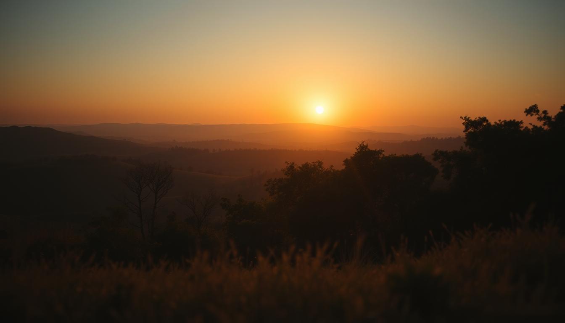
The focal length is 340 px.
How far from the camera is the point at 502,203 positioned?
1432cm

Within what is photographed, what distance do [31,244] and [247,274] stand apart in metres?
18.1

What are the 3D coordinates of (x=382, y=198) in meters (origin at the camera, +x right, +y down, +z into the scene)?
(6.87, 2.56, 23.20)

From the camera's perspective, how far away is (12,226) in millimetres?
39688

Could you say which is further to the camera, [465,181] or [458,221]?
[465,181]

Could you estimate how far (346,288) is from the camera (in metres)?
3.89

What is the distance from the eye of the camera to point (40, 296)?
4.04 m

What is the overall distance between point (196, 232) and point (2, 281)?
2089cm

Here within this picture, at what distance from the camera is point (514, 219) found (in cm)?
1237

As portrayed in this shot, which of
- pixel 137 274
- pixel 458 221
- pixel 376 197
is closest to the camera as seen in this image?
pixel 137 274

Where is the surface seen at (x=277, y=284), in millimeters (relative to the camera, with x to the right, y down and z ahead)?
(-54, 1367, 3736)

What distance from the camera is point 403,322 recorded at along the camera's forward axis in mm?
2977

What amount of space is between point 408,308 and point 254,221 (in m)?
25.2

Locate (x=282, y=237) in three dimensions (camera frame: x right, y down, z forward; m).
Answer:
(-0.02, 5.81, 25.84)

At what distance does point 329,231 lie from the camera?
20391mm

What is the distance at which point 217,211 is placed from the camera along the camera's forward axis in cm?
7794

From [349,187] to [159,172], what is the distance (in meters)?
22.6

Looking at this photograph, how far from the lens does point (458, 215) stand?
16469 millimetres

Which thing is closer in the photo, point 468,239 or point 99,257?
point 468,239

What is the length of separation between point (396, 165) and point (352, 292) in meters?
20.8

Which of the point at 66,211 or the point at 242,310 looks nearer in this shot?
the point at 242,310

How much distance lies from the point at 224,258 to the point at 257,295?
1166 mm

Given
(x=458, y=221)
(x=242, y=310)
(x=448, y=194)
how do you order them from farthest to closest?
(x=448, y=194)
(x=458, y=221)
(x=242, y=310)
